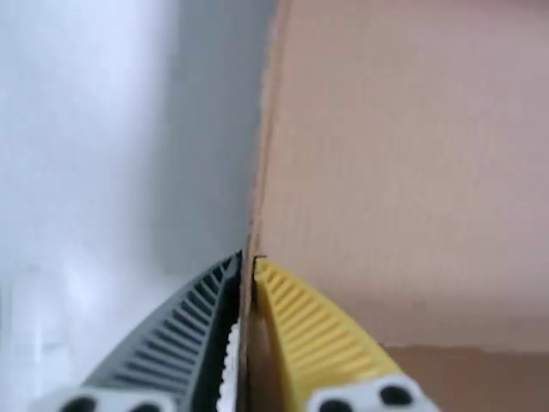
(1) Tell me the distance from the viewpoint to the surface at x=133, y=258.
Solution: 14.2 centimeters
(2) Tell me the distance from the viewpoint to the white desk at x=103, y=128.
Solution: 13.9 centimeters
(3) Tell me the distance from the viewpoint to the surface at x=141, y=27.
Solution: 13.7 centimeters
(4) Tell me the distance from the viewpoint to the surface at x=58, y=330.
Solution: 13.8 centimeters
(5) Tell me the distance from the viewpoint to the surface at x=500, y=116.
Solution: 13.9 centimeters
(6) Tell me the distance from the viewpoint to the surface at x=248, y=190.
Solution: 14.2 centimeters
